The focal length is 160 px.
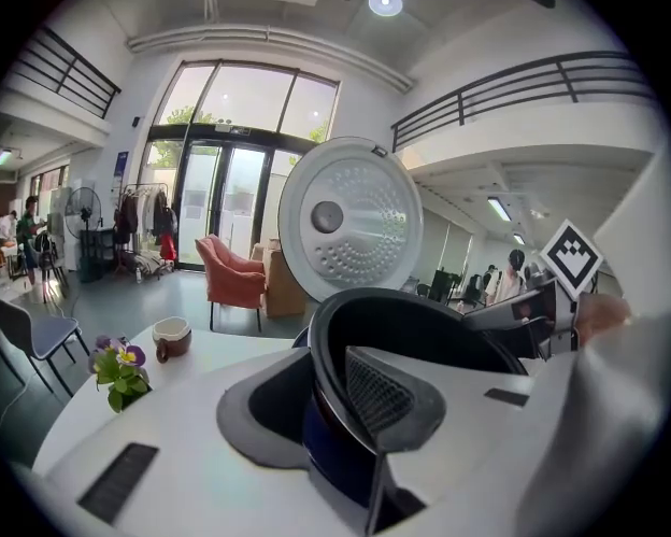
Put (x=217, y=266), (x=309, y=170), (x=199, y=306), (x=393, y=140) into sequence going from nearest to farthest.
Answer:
(x=309, y=170), (x=217, y=266), (x=199, y=306), (x=393, y=140)

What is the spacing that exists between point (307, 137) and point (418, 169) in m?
2.11

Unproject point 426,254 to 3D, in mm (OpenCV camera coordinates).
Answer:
(2445, -375, 4075)

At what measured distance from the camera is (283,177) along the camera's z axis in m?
2.67

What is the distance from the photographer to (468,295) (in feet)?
16.30

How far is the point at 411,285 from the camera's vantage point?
3462 mm

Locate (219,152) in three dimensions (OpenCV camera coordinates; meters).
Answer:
(-1.979, -2.035, 2.069)

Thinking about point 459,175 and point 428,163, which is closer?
point 428,163

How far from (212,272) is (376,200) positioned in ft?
4.93

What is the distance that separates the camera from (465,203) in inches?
133.44

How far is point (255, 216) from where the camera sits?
8.615 ft

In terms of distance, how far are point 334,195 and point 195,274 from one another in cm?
323.0

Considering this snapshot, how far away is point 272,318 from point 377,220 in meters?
1.89

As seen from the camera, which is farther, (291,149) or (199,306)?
(291,149)

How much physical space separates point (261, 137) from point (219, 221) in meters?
1.69

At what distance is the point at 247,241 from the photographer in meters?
2.71

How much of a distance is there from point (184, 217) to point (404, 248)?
3435mm

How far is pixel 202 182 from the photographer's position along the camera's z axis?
210.8 centimetres

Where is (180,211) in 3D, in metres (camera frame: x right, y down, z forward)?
(-2.707, -1.012, 2.062)

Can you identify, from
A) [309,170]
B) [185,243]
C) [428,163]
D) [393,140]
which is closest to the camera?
[309,170]

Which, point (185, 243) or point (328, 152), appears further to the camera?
point (185, 243)

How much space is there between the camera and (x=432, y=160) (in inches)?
72.85

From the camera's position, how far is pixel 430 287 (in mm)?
4060
